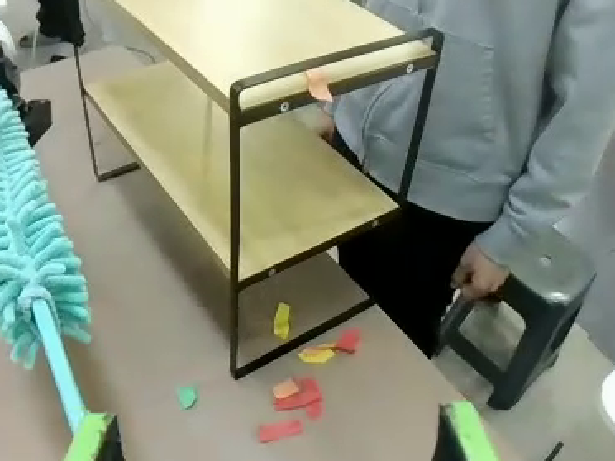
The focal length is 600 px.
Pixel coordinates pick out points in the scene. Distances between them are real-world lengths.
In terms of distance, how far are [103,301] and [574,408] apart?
4.639 feet

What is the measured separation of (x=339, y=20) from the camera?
532mm

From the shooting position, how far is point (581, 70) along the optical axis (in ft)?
2.132

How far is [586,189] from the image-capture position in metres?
0.769

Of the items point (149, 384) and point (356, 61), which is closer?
point (356, 61)

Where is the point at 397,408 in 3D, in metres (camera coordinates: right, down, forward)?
(0.101, 0.193, 0.627)

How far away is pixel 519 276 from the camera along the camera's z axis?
4.495 feet

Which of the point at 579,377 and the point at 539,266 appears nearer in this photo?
the point at 539,266

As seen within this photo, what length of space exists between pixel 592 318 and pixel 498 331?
0.482 metres

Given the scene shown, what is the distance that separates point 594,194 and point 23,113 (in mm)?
2394

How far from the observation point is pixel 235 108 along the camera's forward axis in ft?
1.355

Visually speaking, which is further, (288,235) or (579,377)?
(579,377)

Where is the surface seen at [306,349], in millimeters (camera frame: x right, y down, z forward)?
(0, 136, 675)

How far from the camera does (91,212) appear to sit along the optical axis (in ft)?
2.622

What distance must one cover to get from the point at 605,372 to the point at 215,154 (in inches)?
60.21

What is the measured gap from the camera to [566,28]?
2.101ft

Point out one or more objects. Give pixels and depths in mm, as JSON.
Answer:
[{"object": "duster", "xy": [15, 220], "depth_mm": 368}, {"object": "shelf", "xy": [212, 15], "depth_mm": 514}]

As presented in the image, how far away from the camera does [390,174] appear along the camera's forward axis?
2.844ft
